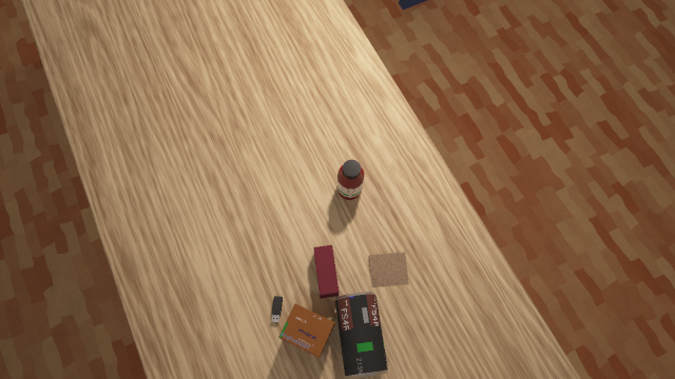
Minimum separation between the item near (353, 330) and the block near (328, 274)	7 mm
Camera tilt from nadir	21 deg
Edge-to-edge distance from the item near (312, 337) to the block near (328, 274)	29 mm
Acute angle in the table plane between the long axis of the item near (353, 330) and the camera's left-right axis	82 deg
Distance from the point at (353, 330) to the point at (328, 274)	101 mm
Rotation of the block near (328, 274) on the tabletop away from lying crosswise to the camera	82 deg
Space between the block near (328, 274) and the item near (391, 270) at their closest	57 mm
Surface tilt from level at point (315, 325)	0 deg
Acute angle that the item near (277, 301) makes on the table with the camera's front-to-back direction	2 deg
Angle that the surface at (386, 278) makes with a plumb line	80 deg
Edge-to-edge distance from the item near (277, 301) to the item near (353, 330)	89 mm
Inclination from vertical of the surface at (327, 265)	90 deg
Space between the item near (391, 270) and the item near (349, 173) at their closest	106 mm
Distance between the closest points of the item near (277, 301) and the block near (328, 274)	61 mm
